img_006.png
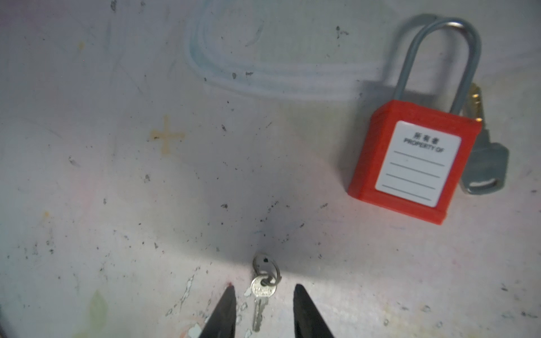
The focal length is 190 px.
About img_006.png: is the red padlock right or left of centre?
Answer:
right
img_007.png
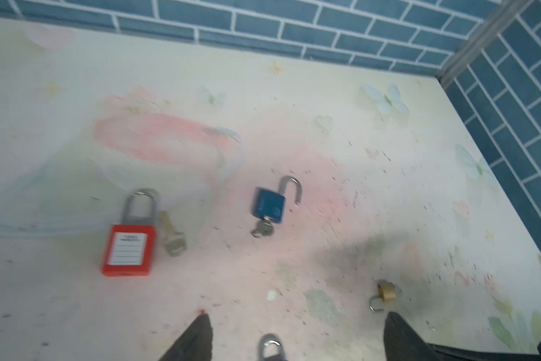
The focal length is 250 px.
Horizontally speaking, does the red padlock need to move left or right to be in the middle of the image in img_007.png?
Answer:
right
